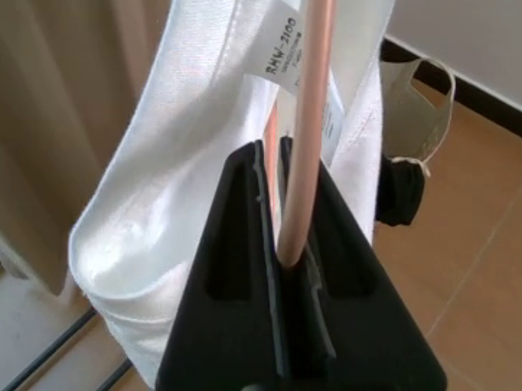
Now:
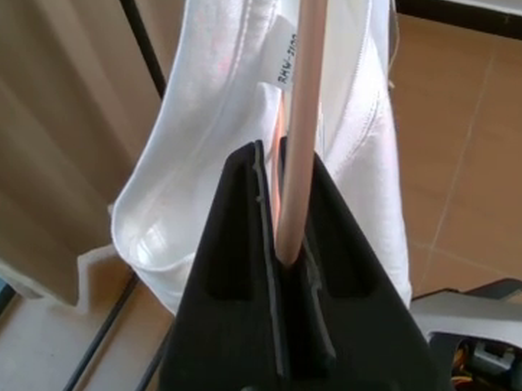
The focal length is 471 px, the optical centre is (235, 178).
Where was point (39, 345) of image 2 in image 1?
[9, 322]
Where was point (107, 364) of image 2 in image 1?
[69, 362]
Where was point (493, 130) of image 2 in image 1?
[515, 244]
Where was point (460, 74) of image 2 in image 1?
[497, 178]
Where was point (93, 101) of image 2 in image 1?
[135, 106]
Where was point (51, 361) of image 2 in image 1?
[15, 342]
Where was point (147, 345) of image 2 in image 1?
[114, 356]
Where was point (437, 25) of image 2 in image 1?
[488, 123]
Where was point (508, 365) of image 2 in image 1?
out of view
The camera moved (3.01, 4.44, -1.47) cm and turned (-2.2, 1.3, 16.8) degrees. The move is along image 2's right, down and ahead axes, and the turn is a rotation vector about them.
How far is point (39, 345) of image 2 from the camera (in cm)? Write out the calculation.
Same point in image 1: (9, 322)
Lens distortion: small
With the camera's turn undone = (9, 322) rotated by (2.2, -1.3, -16.8) degrees = (48, 364)
Parallax in y = 364 - 345 = 19 px
Pixels from centre = 364 - 178 = 186 px
Depth = (focal length · move down - pixels from centre · move ahead) / parallax = (471 · 4.44 - 186 · (-1.47)) / 19 = (2091.24 - (-273.42)) / 19 = 2364.66 / 19 = 124.5 cm
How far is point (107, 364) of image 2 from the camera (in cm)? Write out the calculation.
Same point in image 1: (69, 362)
Lens distortion: small
With the camera's turn undone = (69, 362) rotated by (2.2, -1.3, -16.8) degrees = (117, 384)
Parallax in y = 384 - 364 = 20 px
Pixels from centre = 384 - 178 = 206 px
Depth = (focal length · move down - pixels from centre · move ahead) / parallax = (471 · 4.44 - 206 · (-1.47)) / 20 = (2091.24 - (-302.82)) / 20 = 2394.06 / 20 = 119.7 cm
